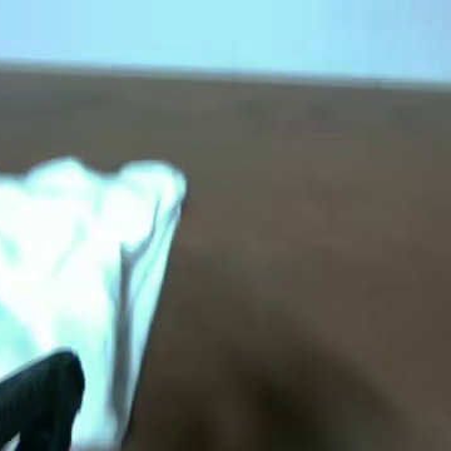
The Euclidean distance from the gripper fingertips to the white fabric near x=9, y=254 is 25.8 cm.
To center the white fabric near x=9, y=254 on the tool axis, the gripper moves 18.2 cm to the left and 6.8 cm down.
